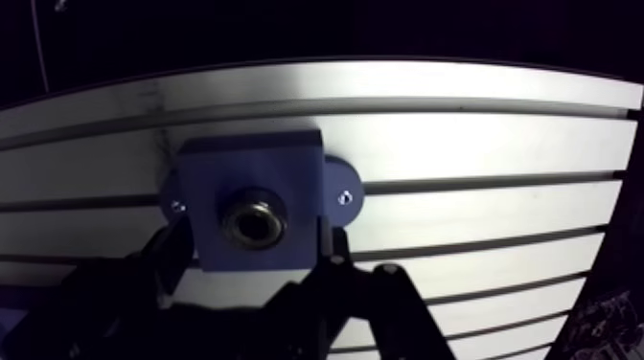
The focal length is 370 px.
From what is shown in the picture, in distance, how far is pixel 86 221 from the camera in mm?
217

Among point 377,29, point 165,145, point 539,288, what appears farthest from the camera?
point 539,288

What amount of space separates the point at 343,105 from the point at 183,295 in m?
0.175

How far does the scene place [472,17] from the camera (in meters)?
0.171

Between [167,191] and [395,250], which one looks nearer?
[167,191]

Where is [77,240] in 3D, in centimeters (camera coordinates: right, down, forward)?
(-17.6, 3.7, 22.4)

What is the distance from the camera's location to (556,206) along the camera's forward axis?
8.92 inches

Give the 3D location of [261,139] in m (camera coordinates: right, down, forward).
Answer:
(-0.029, -0.026, 0.186)

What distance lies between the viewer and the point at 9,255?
235mm

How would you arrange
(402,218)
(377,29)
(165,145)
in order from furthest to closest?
(402,218), (165,145), (377,29)

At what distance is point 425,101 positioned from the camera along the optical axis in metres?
0.195

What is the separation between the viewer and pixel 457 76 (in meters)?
0.184

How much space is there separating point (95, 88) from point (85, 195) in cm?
7.4

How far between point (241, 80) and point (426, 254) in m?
0.163

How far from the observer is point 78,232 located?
8.70 inches

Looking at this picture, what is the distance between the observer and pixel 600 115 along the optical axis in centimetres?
20.0

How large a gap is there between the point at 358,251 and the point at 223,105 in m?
0.123

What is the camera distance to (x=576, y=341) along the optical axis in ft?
5.435

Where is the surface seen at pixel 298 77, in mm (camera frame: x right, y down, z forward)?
(-10, -58, 182)

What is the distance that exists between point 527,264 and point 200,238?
0.782 feet

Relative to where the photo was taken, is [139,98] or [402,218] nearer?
[139,98]

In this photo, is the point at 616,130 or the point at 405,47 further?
the point at 616,130

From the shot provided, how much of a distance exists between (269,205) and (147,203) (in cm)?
9.3
